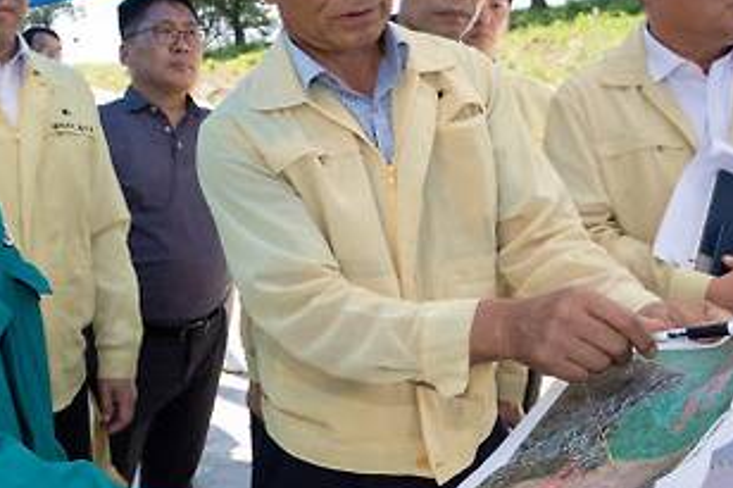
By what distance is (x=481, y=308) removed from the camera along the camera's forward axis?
144 cm

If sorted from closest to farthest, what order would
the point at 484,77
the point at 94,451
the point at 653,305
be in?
the point at 653,305
the point at 484,77
the point at 94,451

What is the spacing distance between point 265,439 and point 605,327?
876mm

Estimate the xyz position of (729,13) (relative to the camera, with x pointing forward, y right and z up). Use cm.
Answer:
(216, 77, 51)

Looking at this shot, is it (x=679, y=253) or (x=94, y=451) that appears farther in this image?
(x=94, y=451)

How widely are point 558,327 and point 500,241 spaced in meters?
0.52

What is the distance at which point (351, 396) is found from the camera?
66.9 inches

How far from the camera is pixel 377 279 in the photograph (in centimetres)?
165

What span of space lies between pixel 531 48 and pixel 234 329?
1356cm

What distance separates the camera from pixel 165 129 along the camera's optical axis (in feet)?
10.7

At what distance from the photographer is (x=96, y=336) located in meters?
2.51

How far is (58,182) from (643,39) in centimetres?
144

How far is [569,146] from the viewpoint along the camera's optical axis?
7.40ft

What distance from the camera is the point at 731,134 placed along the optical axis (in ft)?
7.21

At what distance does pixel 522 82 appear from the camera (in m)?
3.13

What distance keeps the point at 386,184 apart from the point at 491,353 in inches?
15.4

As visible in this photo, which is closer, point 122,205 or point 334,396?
point 334,396

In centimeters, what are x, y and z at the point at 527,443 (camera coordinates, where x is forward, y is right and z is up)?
(125, 20, -25)

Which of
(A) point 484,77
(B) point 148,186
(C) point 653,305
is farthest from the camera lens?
(B) point 148,186

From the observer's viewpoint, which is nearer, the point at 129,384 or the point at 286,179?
the point at 286,179

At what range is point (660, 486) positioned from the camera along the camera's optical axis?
34.2 inches

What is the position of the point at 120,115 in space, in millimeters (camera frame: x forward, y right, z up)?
(3229, -879, 460)

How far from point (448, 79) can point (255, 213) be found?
454 millimetres
